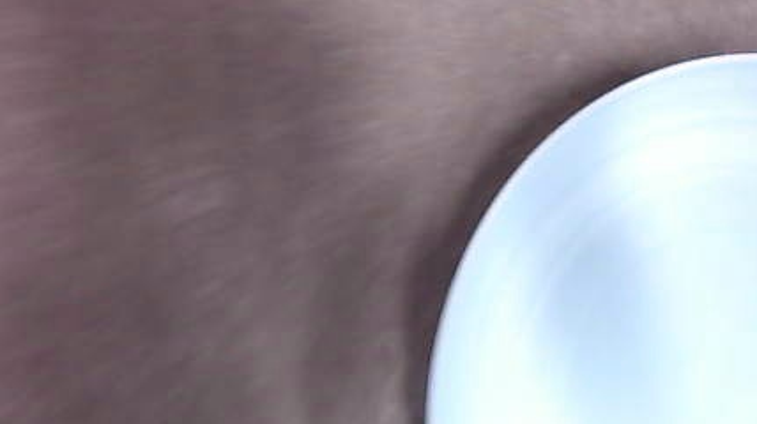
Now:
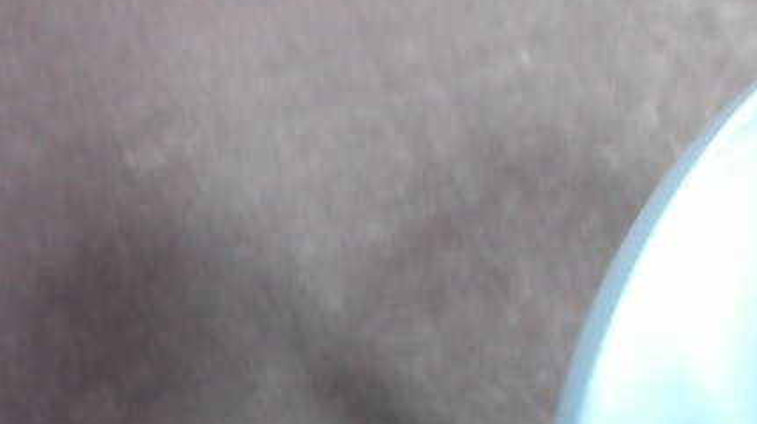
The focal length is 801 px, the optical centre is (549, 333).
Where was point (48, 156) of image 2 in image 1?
out of view
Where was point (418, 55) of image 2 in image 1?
out of view
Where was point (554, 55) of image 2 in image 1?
out of view
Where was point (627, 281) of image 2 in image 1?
moved
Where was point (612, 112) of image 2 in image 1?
out of view
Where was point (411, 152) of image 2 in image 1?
out of view
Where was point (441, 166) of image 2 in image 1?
out of view
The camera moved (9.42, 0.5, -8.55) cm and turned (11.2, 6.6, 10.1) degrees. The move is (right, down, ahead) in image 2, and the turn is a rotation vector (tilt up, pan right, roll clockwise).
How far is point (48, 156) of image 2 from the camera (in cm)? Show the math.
Same point in image 1: out of view, so can't triangulate
Estimated depth ≈ 32.6 cm
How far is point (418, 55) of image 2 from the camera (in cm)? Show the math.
Same point in image 1: out of view, so can't triangulate
Estimated depth ≈ 40.0 cm
